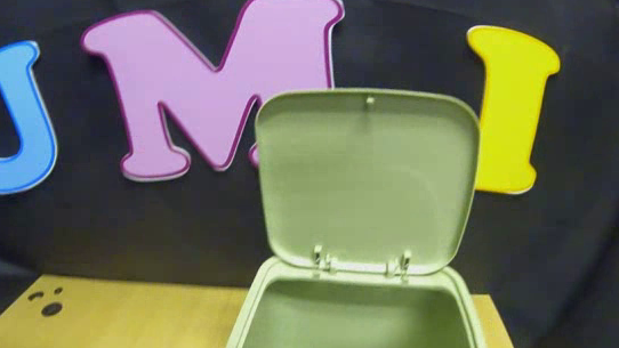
(1) how far away is the surface at [223, 95] from the camera in this shot
Measure in cm. Don't use digits.
Solution: forty-eight centimetres
(2) Tell me which of the surface at [344, 185] and the surface at [222, 137] sits nearer to the lens.
Solution: the surface at [344, 185]
(3) Estimate the camera's range to the surface at [242, 209]. Measure in cm. Don't use digits.
Solution: fifty-eight centimetres
(4) Give me the difference in range between the surface at [197, 244] and the surface at [0, 77], the first being farther. Measure in cm. Don't use digits.
Solution: twenty-one centimetres
(5) the camera and the surface at [487, 208] less than 100 centimetres apart?
Solution: yes
